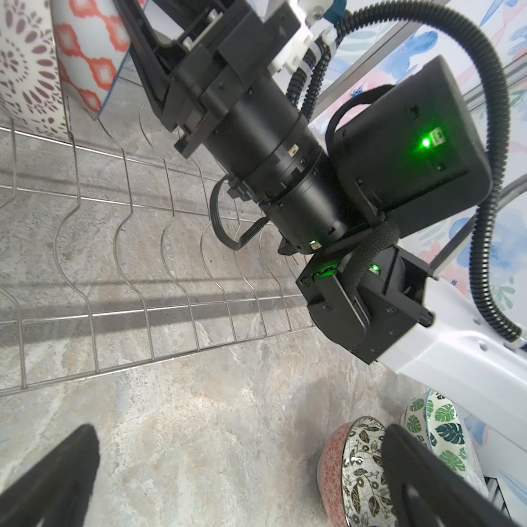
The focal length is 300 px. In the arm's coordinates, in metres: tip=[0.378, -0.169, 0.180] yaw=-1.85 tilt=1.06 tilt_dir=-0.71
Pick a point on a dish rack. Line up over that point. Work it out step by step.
Dish rack: at (88, 280)
Where the gripper would land: (102, 433)
Gap right in the image ≈ -0.032 m
Gap up in the image ≈ 0.104 m
Image right, in the arm's axes = (cos(yaw), sin(yaw)) = (cos(-1.85), sin(-1.85)) = (-0.276, -0.961)
Image up, in the arm's axes = (-sin(yaw), cos(yaw)) = (0.961, -0.276)
Move = gap right · image right + gap up · image up = -0.032 · (-0.276, -0.961) + 0.104 · (0.961, -0.276) = (0.109, 0.002) m
Target = tip + move = (0.378, -0.169) + (0.109, 0.002) = (0.487, -0.167) m
Length of the move = √(0.109² + 0.002²) = 0.109 m
Lined up to begin with (within 0.02 m)? 0.109 ≥ 0.02, so no
